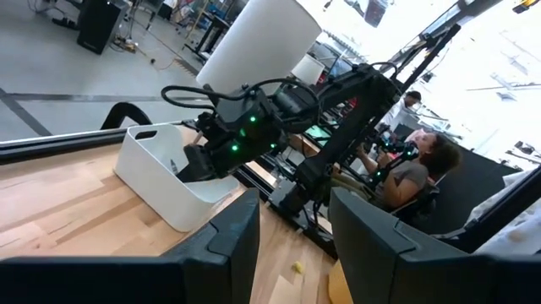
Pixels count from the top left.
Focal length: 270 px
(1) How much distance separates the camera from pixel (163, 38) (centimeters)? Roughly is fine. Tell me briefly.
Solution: Roughly 536 centimeters.
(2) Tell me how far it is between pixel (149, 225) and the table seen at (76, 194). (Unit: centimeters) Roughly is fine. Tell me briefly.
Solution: Close to 11 centimeters.
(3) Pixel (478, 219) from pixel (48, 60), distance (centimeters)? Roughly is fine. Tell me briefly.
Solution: Approximately 314 centimeters.
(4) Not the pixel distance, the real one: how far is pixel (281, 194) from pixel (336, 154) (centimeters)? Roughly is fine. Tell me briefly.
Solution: That's roughly 20 centimeters.
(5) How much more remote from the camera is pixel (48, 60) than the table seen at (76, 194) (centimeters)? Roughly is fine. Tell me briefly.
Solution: I'd say 197 centimeters.
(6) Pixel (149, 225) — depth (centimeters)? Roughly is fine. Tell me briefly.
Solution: Looks like 43 centimeters.
